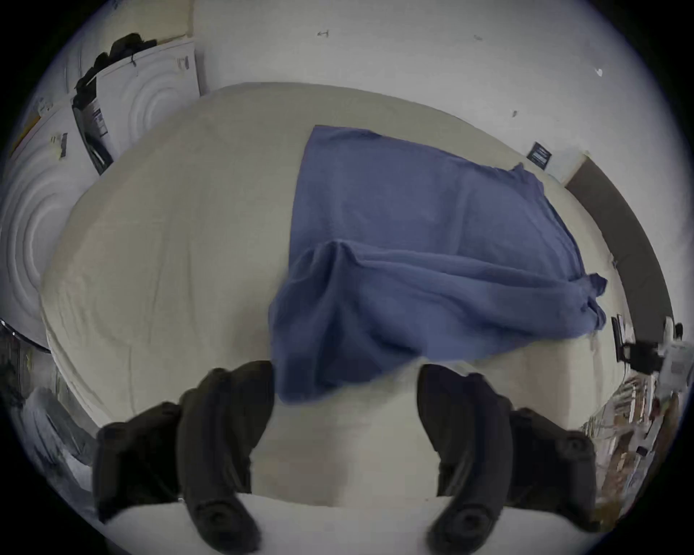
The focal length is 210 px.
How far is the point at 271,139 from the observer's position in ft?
0.92

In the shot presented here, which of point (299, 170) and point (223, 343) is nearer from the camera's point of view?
point (223, 343)

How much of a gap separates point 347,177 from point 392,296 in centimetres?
16.5

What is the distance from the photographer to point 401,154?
0.957ft

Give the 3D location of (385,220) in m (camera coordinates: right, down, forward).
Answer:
(0.042, -0.065, 0.220)

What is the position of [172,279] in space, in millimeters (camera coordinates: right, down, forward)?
(-166, 1, 150)

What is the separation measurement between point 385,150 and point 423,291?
248 millimetres

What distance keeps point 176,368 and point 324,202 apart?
0.22 m

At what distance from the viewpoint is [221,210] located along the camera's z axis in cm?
19.3

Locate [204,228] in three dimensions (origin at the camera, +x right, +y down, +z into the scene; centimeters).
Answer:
(-15.2, -5.4, 18.0)

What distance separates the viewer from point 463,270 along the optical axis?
7.86 inches

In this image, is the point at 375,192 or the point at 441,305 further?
the point at 375,192

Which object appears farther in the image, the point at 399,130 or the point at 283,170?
the point at 399,130

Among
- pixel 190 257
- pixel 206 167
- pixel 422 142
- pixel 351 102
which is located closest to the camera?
pixel 190 257

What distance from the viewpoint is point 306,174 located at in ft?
0.78

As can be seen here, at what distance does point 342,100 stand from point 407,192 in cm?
49.9

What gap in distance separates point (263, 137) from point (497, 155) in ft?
2.33

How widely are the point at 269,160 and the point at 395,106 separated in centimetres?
58.2

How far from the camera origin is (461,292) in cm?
18.4

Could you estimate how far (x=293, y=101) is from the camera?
0.42m

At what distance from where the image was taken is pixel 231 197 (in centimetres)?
20.4

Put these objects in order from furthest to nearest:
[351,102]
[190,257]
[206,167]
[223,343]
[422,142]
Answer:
[351,102], [422,142], [206,167], [190,257], [223,343]

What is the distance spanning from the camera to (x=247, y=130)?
29.4 cm
